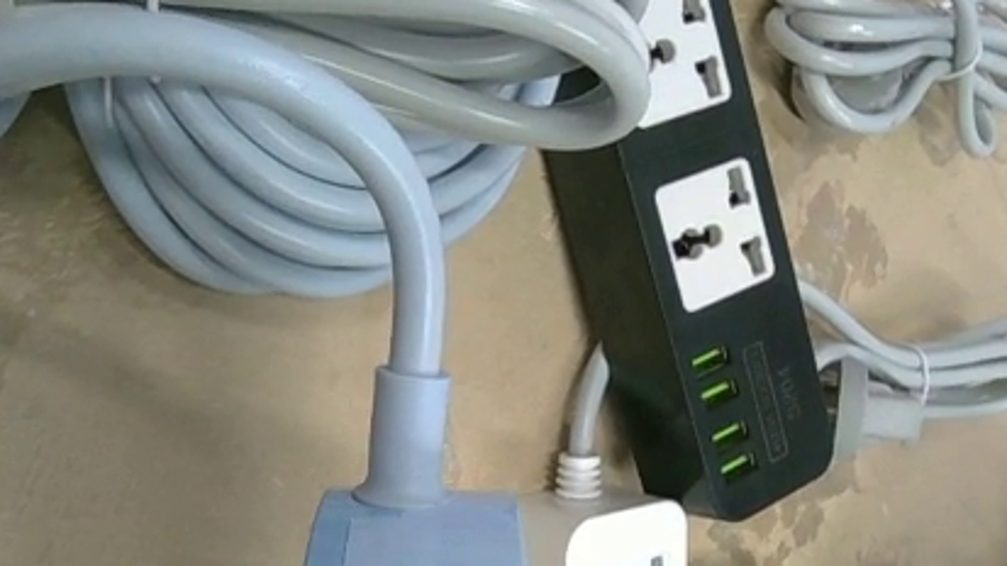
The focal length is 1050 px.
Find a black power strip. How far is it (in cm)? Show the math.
Position in the image: (664, 201)
Edge pixels: (572, 251), (776, 203)
Apparent size = √((776 − 572)² + (251 − 203)²) = 210 px
Real size ≈ 5.8 cm
Depth = focal length × real size ÷ apparent size = 1050 × 5.8 ÷ 210 = 29.0 cm
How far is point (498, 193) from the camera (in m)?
0.23
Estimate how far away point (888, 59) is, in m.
0.34
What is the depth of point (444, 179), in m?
0.22
